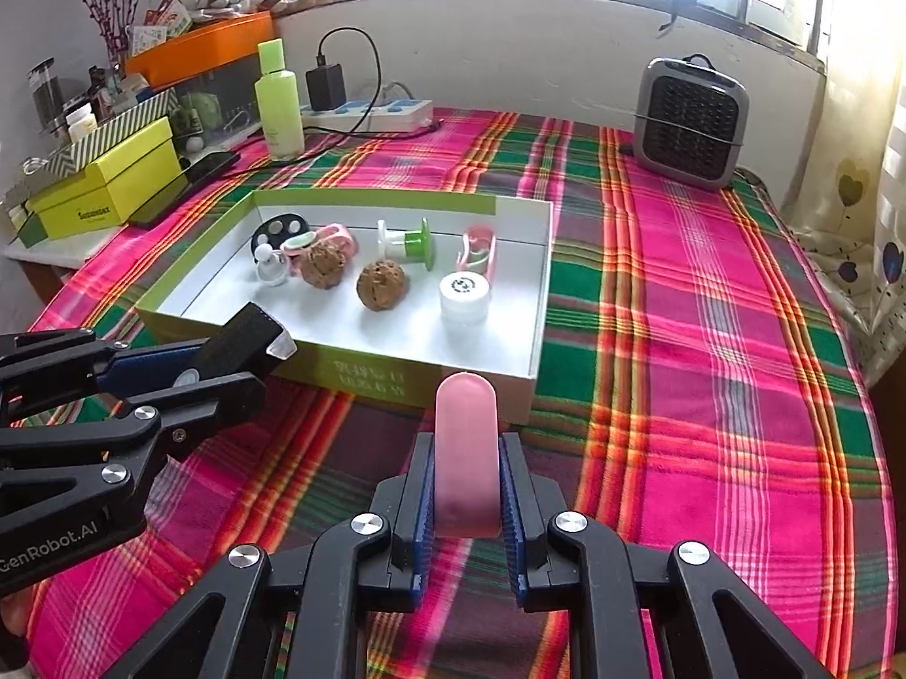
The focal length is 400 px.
<question>Were the photo printed and hung upside down on a wall, which of the white power strip or the pink clip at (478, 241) would be seen nearer the floor?</question>
<answer>The white power strip.</answer>
<question>A scan reads the image's pixels row by row starting from the bottom. Which does it reach first, the white power strip or the pink clip?</question>
<answer>The pink clip.</answer>
